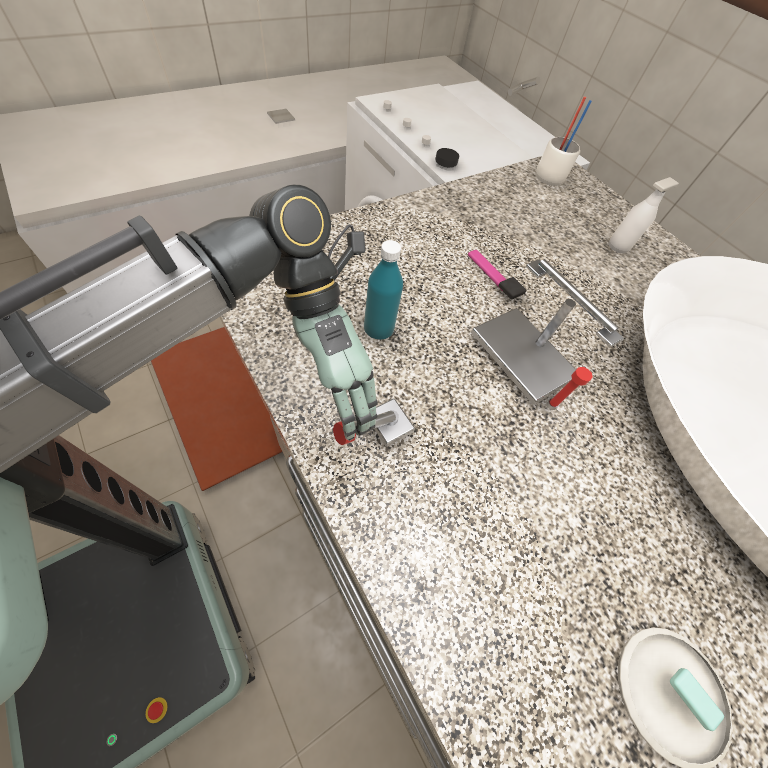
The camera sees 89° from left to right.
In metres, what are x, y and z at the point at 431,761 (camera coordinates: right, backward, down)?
(0.095, -0.771, 0.753)

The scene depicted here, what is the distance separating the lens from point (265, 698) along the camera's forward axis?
45.64 inches

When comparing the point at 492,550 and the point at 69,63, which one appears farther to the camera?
the point at 69,63

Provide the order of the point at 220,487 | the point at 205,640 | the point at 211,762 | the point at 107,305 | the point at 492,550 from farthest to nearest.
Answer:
the point at 220,487 > the point at 211,762 > the point at 205,640 > the point at 492,550 > the point at 107,305

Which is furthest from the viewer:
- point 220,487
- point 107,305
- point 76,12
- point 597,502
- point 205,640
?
point 76,12

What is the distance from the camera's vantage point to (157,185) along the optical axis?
150.2cm

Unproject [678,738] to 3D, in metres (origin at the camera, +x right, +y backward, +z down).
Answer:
(0.386, -0.506, 0.464)

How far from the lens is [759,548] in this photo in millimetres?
574

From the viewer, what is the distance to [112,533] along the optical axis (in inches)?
32.52

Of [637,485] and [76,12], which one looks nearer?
[637,485]

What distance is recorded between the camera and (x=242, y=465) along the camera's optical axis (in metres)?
1.491

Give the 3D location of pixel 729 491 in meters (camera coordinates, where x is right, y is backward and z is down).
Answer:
(0.499, -0.558, 0.155)

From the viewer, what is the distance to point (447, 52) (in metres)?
2.502

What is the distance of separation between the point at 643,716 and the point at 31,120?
2646mm

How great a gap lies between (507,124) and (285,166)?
3.080 feet

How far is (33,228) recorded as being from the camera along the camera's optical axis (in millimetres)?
1384

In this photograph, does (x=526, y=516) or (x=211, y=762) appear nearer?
(x=526, y=516)

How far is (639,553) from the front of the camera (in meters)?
0.626

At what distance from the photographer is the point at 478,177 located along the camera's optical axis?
1.142 meters

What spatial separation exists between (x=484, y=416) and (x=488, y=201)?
2.243 feet

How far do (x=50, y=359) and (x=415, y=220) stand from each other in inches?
34.85

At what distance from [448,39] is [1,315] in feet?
10.204

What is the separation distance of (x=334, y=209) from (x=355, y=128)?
65.9cm
